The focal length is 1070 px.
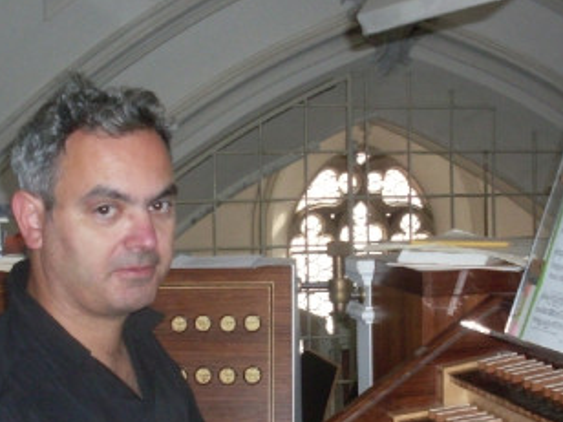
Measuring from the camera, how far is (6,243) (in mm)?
2536

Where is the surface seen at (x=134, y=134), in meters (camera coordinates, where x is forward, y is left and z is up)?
(1.47, 0.20, 0.10)

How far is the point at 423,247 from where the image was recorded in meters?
2.32

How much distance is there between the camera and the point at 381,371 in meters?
2.59

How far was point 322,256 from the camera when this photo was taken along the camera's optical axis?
8611mm

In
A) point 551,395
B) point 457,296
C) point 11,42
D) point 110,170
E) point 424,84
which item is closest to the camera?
point 110,170

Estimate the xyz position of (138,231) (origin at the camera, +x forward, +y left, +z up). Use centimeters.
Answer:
(146, 19, -3)

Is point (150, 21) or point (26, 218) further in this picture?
point (150, 21)

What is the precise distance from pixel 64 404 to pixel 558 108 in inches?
218

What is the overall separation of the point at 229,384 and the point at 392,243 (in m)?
0.64

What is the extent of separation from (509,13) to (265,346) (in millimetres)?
4366

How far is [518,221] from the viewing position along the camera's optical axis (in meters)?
8.34

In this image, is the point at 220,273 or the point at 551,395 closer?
the point at 551,395

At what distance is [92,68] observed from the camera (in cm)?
558

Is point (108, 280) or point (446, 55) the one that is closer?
point (108, 280)

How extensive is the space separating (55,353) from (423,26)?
16.1 feet

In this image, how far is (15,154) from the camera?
1.51 meters

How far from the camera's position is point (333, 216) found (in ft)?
32.0

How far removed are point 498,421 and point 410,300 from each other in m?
0.44

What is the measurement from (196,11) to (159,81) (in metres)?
0.41

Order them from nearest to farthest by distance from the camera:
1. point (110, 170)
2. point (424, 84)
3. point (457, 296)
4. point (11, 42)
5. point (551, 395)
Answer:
point (110, 170)
point (551, 395)
point (457, 296)
point (11, 42)
point (424, 84)

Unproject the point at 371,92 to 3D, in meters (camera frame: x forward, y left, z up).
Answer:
(6.81, -0.57, 0.75)

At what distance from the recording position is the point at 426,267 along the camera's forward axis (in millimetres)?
2183
